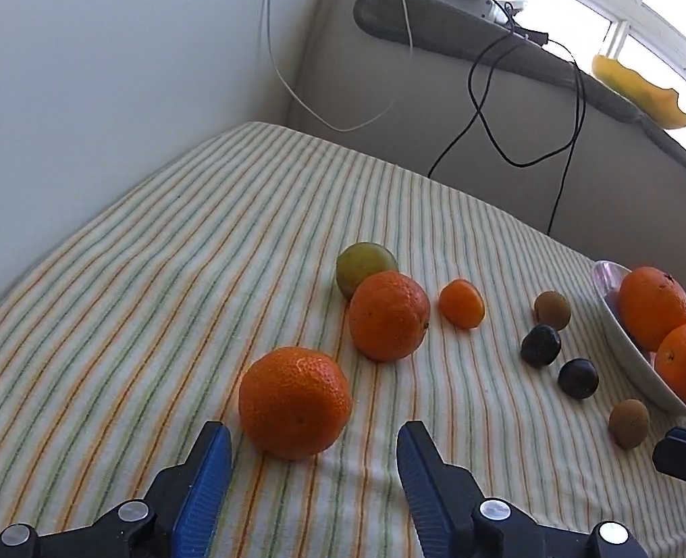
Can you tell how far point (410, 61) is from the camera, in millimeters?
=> 484 mm.
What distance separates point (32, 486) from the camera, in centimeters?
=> 8.9 cm.
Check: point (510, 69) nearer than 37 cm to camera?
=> No.
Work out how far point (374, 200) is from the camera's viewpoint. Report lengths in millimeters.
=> 310 mm.
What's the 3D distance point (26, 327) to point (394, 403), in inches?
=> 6.2 in.
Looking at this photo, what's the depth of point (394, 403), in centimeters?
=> 16.3 cm.
